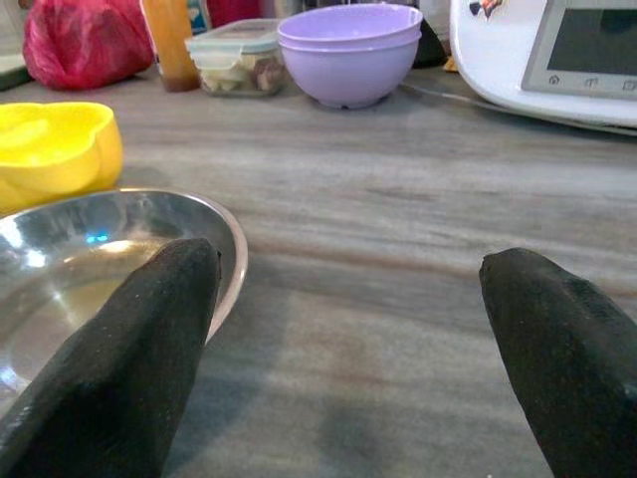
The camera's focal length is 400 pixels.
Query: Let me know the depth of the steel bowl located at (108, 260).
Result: 21.6 cm
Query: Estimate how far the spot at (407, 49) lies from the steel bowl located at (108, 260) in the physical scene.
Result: 30.0 cm
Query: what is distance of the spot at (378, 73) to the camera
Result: 36.3 cm
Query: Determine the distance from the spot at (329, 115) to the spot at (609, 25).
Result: 22.9 cm
